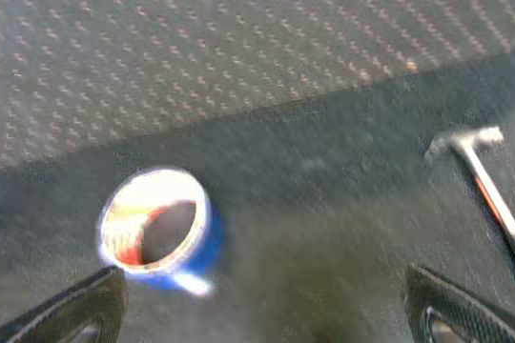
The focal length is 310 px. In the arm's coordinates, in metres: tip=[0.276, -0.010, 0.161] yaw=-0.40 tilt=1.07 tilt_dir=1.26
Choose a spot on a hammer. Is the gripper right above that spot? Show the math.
Hammer: at (494, 202)
Going straight down, the gripper lands at: (299, 329)
Error right in the image ≈ 0.161 m
Error up in the image ≈ 0.092 m
Image right, in the arm's axes = (cos(yaw), sin(yaw)) = (cos(-0.40), sin(-0.40)) = (0.921, -0.389)
Image up, in the arm's axes = (-sin(yaw), cos(yaw)) = (0.389, 0.921)
Move = error right × image right + error up × image up = 0.161 × (0.921, -0.389) + 0.092 × (0.389, 0.921) = (0.184, 0.022) m
New position = tip + move = (0.276, -0.010) + (0.184, 0.022) = (0.460, 0.012) m
Distance to move = √(0.184² + 0.022²) = 0.185 m
Lined up (within 0.02 m)? 0.185 ≥ 0.02, so no
